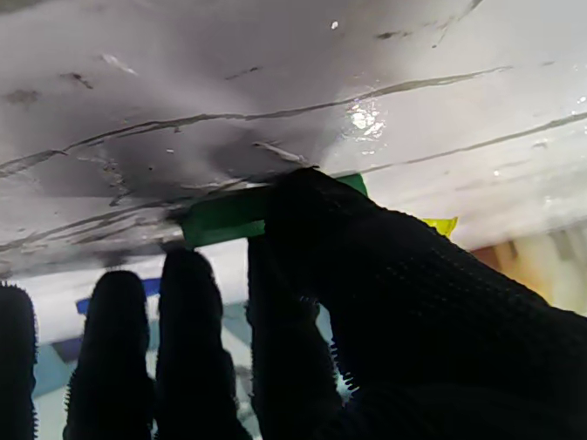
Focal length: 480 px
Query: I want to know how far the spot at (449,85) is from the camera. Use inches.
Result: 3 inches
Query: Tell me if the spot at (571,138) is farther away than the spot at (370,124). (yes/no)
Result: yes
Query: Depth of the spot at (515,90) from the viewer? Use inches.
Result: 4 inches
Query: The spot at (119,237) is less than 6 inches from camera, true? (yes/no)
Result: yes
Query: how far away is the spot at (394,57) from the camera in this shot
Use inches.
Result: 3 inches
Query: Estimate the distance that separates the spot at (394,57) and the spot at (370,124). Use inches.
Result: 1 inch
